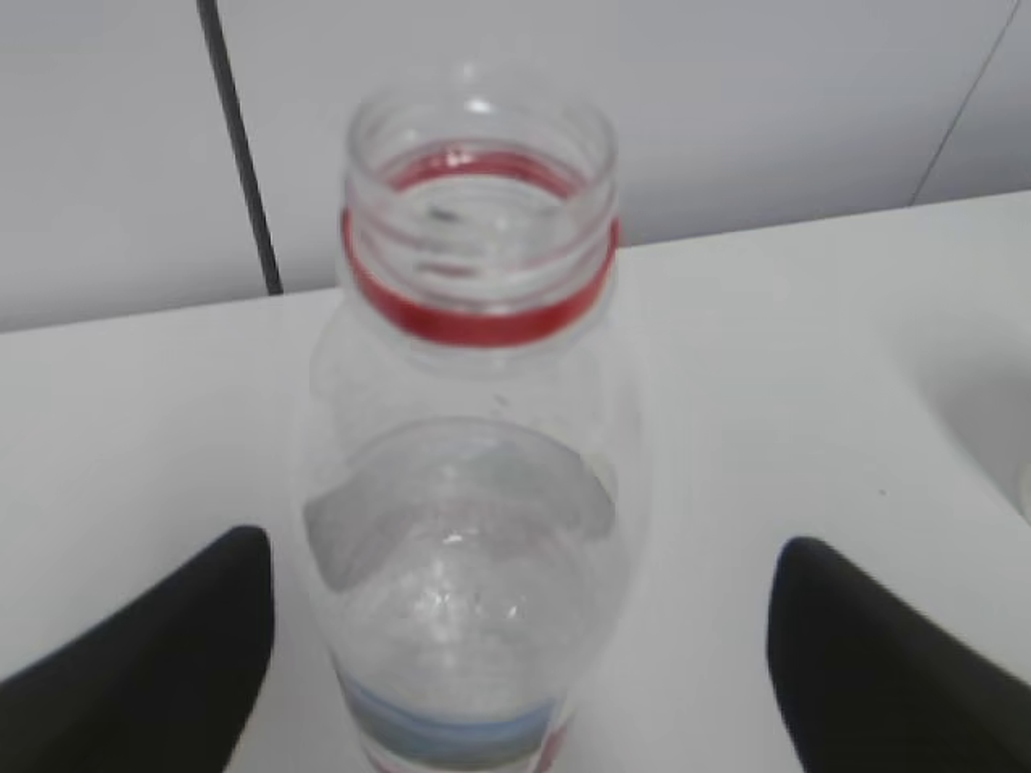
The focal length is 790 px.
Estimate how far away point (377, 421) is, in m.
0.334
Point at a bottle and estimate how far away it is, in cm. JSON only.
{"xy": [474, 506], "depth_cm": 31.0}
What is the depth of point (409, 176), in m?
0.374
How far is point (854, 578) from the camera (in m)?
0.094
